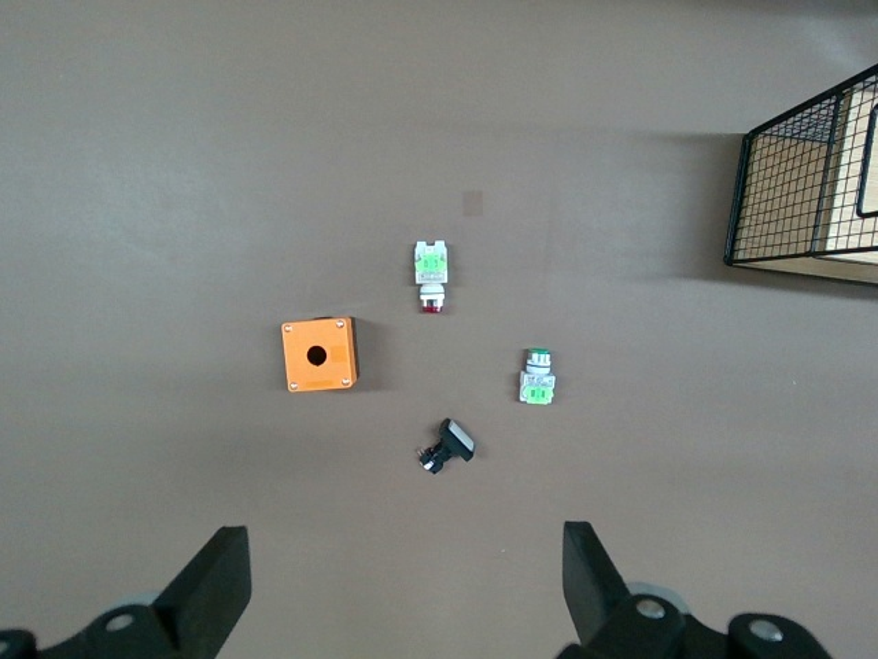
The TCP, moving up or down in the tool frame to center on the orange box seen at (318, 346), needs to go 0.012 m up.
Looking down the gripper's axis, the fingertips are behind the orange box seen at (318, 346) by 0.427 m.
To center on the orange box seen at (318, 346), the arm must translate left.
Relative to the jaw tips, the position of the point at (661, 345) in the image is higher.
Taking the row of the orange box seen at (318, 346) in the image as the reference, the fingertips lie below it.
